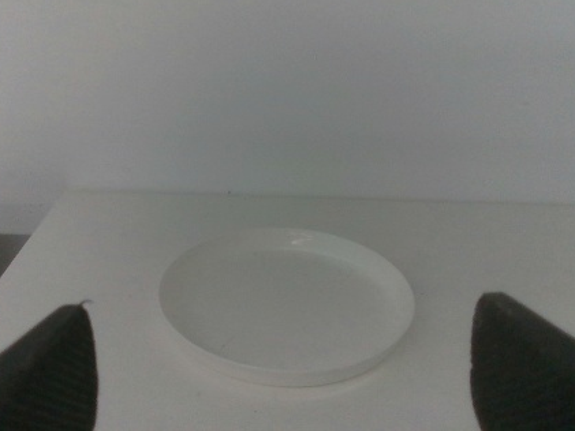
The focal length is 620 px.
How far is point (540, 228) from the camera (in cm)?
61.1
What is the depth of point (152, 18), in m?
0.583
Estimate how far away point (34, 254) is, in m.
0.543
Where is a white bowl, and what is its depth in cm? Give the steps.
Location: (286, 302)
Edge pixels: (160, 283), (407, 328)
Size in pixels = √((407 − 160)² + (328 − 283)²) = 251 px
True size ≈ 18.7 cm
Distance = focal length × true size ÷ size in pixels = 620 × 18.7 ÷ 251 = 46.2 cm
